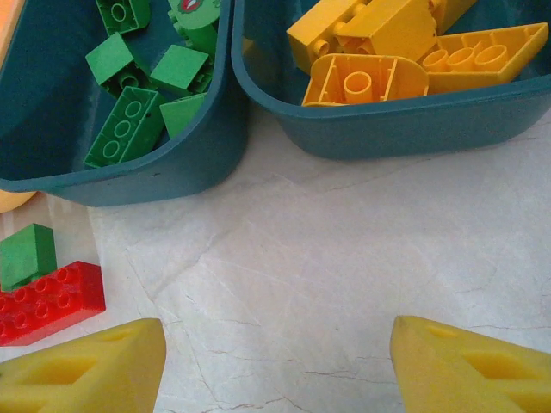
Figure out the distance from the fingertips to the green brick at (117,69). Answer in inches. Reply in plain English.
Right now, the green brick at (117,69) is 8.8 inches from the gripper tips.
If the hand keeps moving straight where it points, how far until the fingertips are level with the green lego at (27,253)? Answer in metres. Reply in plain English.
Measured along the approach axis, the fingertips are short of the green lego at (27,253) by 0.123 metres.
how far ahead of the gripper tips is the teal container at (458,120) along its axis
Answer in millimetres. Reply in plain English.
The fingertips would come level with the teal container at (458,120) after a forward move of 74 millimetres.
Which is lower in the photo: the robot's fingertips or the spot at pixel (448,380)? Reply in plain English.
In the photo, the spot at pixel (448,380) appears lower than the robot's fingertips.
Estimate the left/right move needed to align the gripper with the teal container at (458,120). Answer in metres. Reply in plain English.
Taken left-right from the claw, the teal container at (458,120) is located 0.076 metres right.
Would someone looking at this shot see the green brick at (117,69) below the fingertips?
No.
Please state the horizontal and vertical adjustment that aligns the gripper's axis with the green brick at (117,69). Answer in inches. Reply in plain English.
The alignment correction needed for the green brick at (117,69) in the end effector's frame is 4.4 inches left and 2.2 inches up.
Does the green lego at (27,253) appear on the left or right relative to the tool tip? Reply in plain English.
To reach the green lego at (27,253), the hand has to go left.
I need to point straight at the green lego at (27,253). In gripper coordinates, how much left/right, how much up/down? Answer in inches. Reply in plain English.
Aligning the claw with the green lego at (27,253) in the gripper's own frame takes 6.6 inches left and 2.2 inches down.
